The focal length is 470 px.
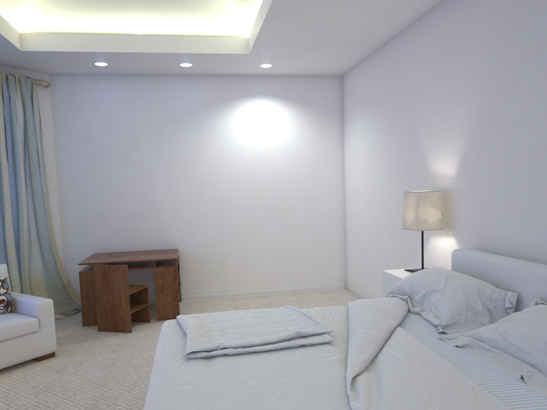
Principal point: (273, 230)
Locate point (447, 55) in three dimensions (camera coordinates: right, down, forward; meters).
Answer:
(1.20, -1.21, 3.26)

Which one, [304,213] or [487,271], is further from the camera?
[304,213]

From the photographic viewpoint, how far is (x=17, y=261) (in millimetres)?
4567

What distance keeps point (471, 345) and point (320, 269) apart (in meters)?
3.52

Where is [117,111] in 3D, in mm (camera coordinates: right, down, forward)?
(-1668, -1271, 5067)

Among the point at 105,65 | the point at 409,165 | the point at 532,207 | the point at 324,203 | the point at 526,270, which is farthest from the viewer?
the point at 324,203

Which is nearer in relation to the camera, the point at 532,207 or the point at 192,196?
the point at 532,207

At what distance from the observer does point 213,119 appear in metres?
5.25

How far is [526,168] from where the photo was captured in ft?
8.40

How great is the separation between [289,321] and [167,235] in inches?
122

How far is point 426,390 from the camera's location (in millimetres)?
1573

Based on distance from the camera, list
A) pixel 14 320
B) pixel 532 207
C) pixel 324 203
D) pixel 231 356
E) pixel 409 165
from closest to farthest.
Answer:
pixel 231 356, pixel 532 207, pixel 14 320, pixel 409 165, pixel 324 203

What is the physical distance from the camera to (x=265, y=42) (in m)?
4.10

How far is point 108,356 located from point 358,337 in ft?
7.47

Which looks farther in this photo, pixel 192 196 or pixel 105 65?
pixel 192 196

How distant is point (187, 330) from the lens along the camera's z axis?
2.23 m

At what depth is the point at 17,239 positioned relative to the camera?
182 inches

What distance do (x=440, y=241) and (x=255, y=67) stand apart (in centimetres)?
270

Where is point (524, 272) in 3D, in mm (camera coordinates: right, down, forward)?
(1258, 211, 2367)

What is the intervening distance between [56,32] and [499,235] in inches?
159

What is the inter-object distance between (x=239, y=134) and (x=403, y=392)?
4.16 meters

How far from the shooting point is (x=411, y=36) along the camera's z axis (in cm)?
377

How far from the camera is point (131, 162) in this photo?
5137mm
